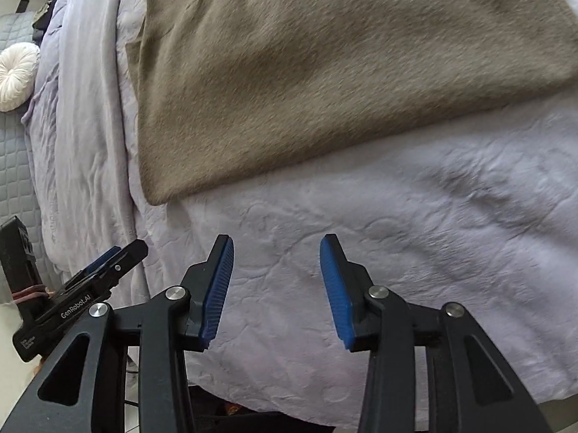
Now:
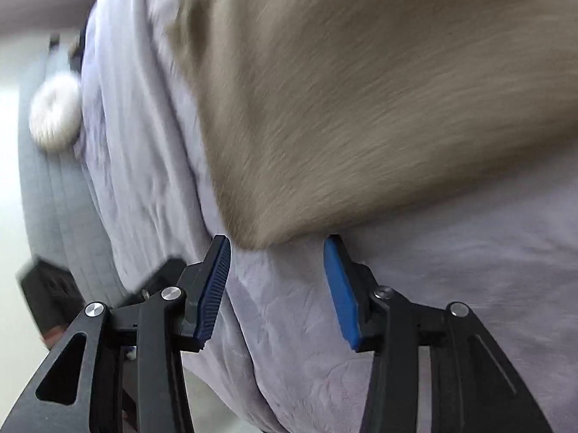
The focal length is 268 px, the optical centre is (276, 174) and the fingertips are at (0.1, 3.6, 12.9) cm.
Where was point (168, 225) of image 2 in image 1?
[101, 191]
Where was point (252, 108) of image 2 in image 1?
[169, 118]
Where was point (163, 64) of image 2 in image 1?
[121, 65]
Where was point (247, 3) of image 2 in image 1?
[180, 52]
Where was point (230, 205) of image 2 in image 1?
[147, 173]
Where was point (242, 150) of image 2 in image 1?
[160, 141]
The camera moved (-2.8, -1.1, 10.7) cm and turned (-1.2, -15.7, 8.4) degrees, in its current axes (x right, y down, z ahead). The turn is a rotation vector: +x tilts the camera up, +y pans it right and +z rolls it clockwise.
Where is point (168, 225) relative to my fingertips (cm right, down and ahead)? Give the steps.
Same point in image 1: (101, 191)
Lens distortion: too large to triangulate
Estimated depth ≈ 30.4 cm
Right of the camera ≈ -13.2 cm
Down from the camera ≈ 6.2 cm
Offset = (right, down, depth) - fingertips = (-13.2, 6.2, 30.4) - (0.1, 3.6, 12.9) = (-13.3, 2.6, 17.5) cm
Is that point where the fingertips would close? no
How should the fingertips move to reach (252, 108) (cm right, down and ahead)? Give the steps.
Same point in image 1: (169, 118)
Lens distortion: too large to triangulate
Estimated depth ≈ 14.9 cm
Right of the camera = (x - centre x) · depth / focal length = (252 - 276) · 14.9 / 268 = -1.3 cm
Down from the camera = (y - centre y) · depth / focal length = (108 - 174) · 14.9 / 268 = -3.7 cm
Offset = (right, down, depth) - fingertips = (-1.3, -3.7, 14.9) - (0.1, 3.6, 12.9) = (-1.4, -7.3, 2.0) cm
Is that point where the fingertips would close? no
